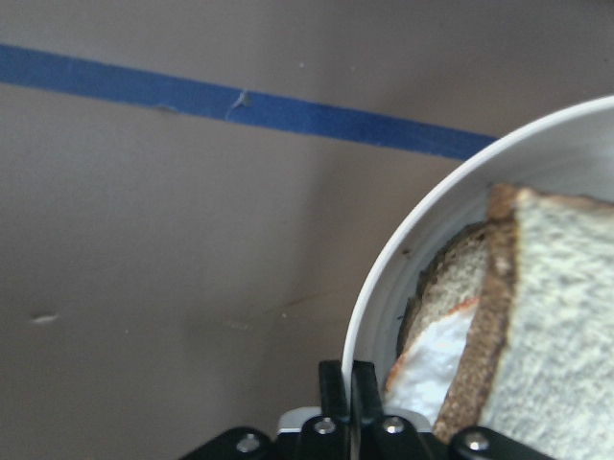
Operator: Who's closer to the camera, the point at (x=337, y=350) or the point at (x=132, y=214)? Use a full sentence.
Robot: Between the point at (x=337, y=350) and the point at (x=132, y=214), the lens is nearest to the point at (x=132, y=214).
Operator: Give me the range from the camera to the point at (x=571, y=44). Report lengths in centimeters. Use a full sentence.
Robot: The point at (x=571, y=44) has a depth from the camera of 15.3 centimetres.
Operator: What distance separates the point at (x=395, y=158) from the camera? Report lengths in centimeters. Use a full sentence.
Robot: From the look of it, the point at (x=395, y=158) is 15.0 centimetres from the camera.
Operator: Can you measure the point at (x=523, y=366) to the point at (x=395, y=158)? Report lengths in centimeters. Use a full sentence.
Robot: Measured in 3D, the distance from the point at (x=523, y=366) to the point at (x=395, y=158) is 8.4 centimetres.
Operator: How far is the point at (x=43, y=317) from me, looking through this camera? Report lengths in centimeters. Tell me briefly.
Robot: The point at (x=43, y=317) is at a depth of 13.7 centimetres.
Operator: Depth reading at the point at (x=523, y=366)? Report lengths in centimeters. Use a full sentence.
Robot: From the viewpoint of this photo, the point at (x=523, y=366) is 15.2 centimetres away.
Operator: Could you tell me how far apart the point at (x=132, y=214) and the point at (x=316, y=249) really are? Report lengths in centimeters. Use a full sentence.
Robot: The direct distance between the point at (x=132, y=214) and the point at (x=316, y=249) works out to 5.9 centimetres.
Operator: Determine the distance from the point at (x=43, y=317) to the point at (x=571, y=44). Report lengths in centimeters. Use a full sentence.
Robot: The straight-line distance between the point at (x=43, y=317) and the point at (x=571, y=44) is 19.7 centimetres.
